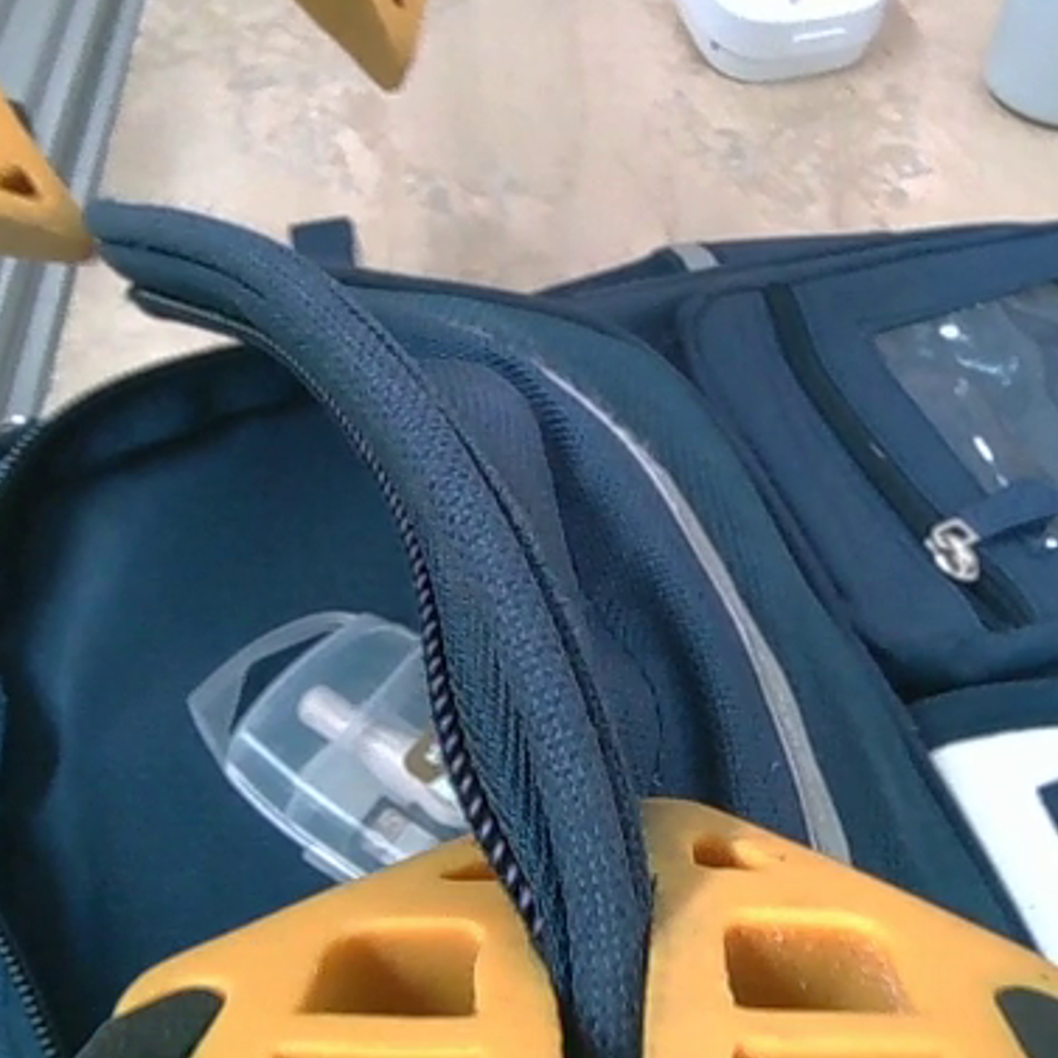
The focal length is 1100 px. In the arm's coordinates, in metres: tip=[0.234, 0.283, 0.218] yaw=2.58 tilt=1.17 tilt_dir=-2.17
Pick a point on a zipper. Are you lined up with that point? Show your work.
Zipper: pixel (961, 565)
Where the gripper would land if lowered straight down: (625, 882)
Offset right in the image: about 0.093 m
Offset up in the image: about 0.124 m
Image right, in the arm's axes = (cos(yaw), sin(yaw)) = (cos(2.58), sin(2.58)) = (-0.846, 0.533)
Image up, in the arm's axes = (-sin(yaw), cos(yaw)) = (-0.533, -0.846)
Move = offset right * image right + offset up * image up = 0.093 * (-0.846, 0.533) + 0.124 * (-0.533, -0.846) = (-0.145, -0.055) m
New position = tip + move = (0.234, 0.283) + (-0.145, -0.055) = (0.089, 0.228) m
Distance to move = sqrt((-0.145)^2 + (-0.055)^2) = 0.155 m
Lined up (within 0.02 m)? 0.155 >= 0.02, so no
